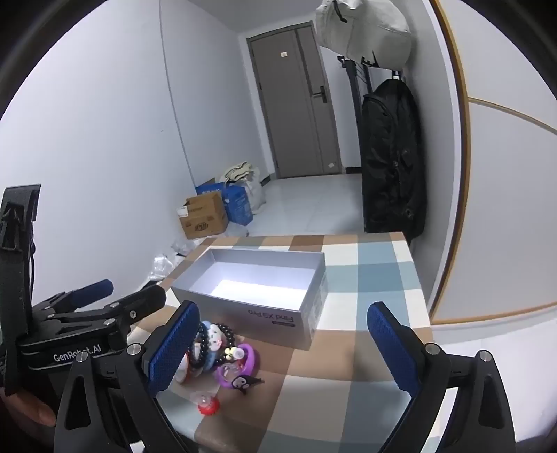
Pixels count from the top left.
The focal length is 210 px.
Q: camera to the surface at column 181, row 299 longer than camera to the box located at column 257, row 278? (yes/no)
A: No.
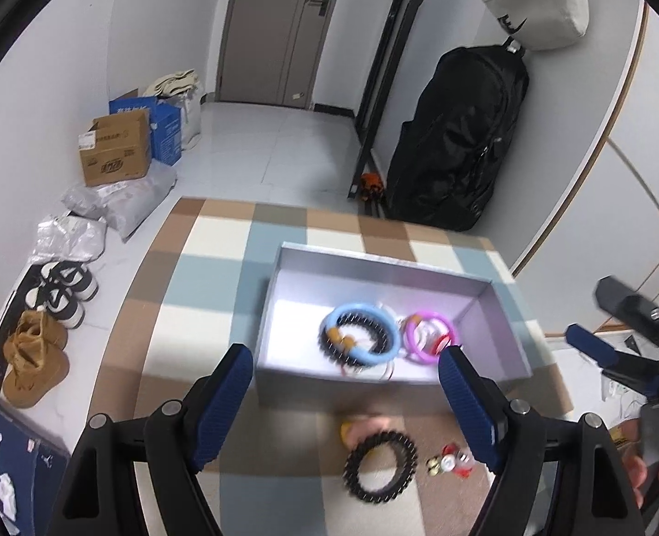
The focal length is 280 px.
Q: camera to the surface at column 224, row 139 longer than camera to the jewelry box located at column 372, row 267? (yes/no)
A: Yes.
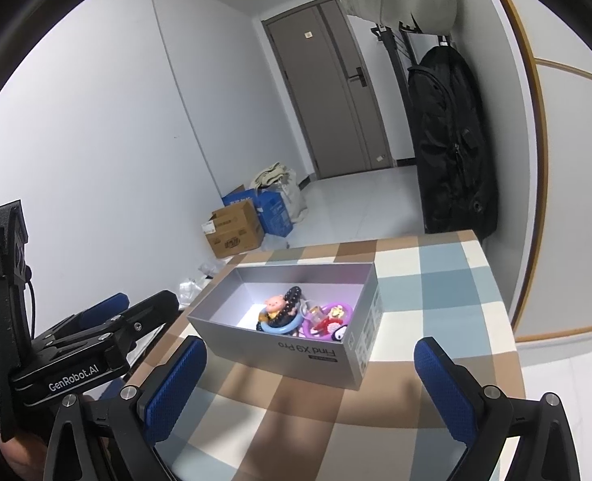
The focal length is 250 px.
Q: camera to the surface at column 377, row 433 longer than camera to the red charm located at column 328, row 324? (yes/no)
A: No.
